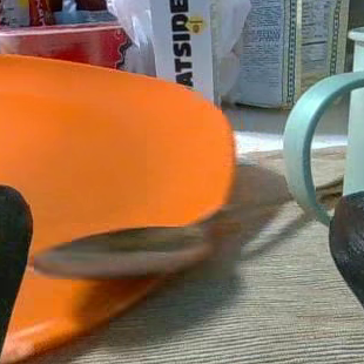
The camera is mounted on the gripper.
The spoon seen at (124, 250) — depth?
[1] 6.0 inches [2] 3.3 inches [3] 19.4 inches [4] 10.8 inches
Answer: 1
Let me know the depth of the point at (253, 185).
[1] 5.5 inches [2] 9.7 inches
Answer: 2
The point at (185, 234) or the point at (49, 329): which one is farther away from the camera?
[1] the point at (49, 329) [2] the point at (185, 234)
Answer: 2
